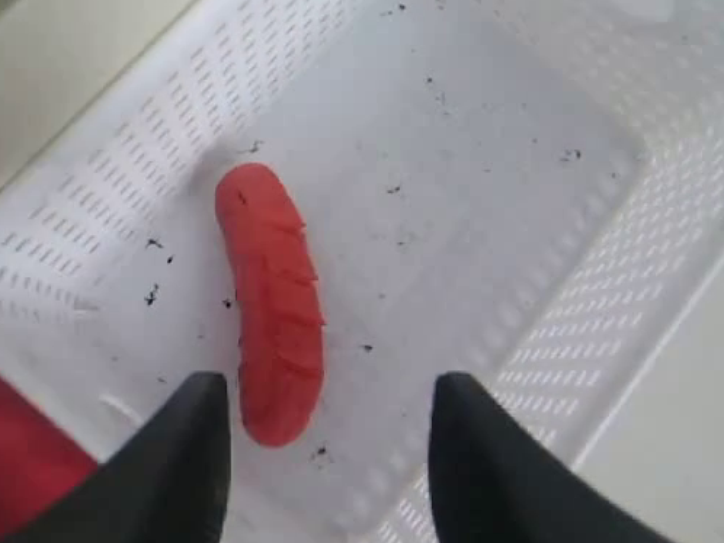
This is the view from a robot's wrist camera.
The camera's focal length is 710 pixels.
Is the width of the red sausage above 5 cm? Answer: no
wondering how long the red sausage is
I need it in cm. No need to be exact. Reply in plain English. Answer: In real life, the red sausage is about 10 cm long.
